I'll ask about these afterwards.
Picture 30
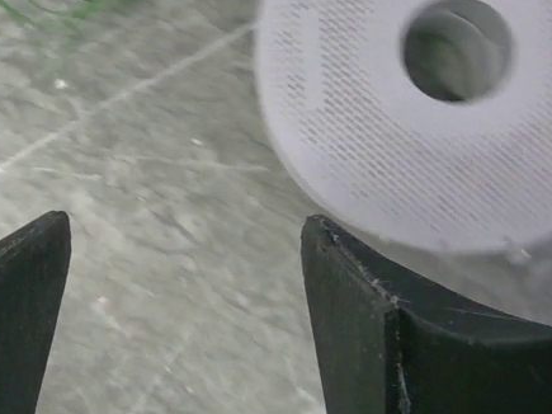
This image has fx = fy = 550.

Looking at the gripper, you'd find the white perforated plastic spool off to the right in this shot.
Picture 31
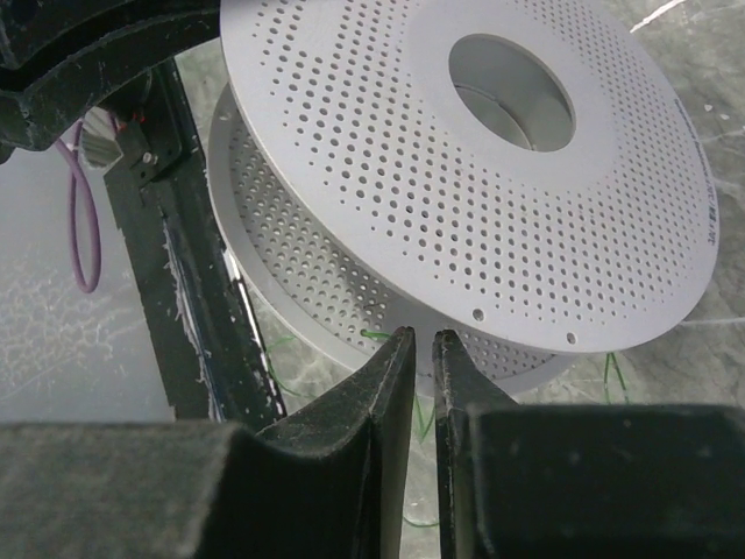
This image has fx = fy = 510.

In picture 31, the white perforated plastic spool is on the right.
